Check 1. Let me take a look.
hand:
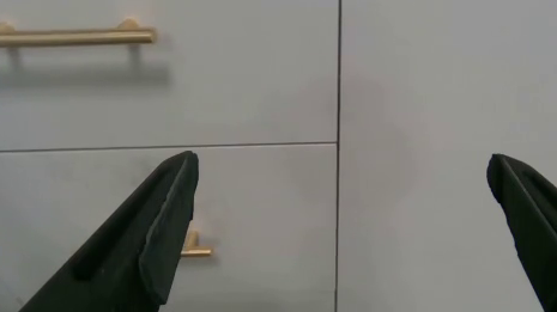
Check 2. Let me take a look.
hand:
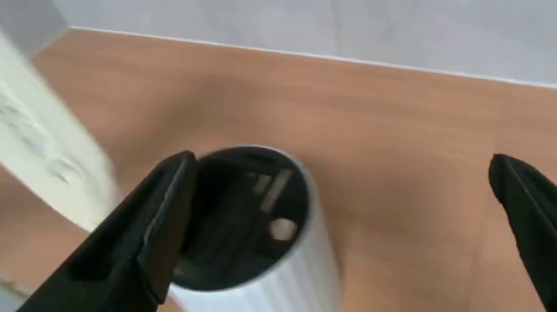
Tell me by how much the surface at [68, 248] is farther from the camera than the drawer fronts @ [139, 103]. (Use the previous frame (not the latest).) 116 millimetres
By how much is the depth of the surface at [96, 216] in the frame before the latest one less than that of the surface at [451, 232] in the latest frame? 69 millimetres
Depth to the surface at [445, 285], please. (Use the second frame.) 444 millimetres
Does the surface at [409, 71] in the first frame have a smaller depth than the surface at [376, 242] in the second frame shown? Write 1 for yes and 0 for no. 1
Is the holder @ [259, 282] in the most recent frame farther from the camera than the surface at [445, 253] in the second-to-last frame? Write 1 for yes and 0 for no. 0
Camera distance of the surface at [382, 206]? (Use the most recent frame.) 544 millimetres
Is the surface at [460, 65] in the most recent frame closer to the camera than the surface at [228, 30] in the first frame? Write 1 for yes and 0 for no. 0
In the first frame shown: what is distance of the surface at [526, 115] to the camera 324 millimetres
